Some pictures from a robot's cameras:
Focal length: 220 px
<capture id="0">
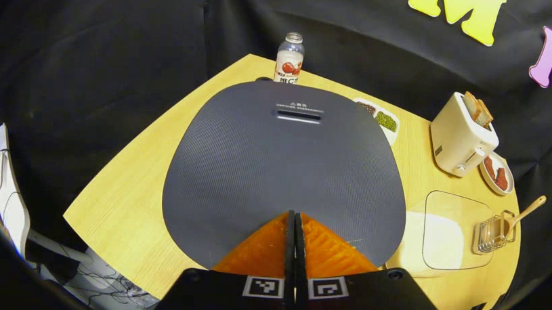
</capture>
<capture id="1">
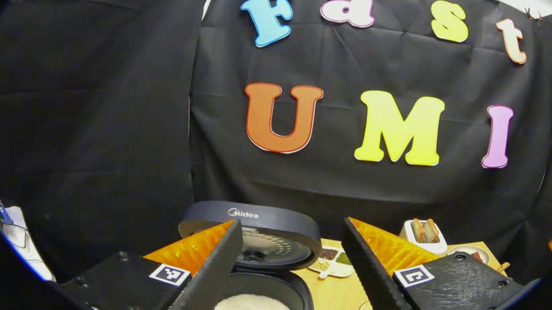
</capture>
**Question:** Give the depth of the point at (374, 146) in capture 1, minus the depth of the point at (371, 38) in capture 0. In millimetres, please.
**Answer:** 210 mm

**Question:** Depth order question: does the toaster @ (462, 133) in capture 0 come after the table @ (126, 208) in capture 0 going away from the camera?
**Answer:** Yes

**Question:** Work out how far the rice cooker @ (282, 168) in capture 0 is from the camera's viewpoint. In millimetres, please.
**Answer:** 161 mm

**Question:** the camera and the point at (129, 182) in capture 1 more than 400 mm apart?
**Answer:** Yes

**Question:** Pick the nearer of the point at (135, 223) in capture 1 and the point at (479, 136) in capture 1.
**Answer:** The point at (479, 136) in capture 1

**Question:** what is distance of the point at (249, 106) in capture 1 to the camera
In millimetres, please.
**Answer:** 855 mm

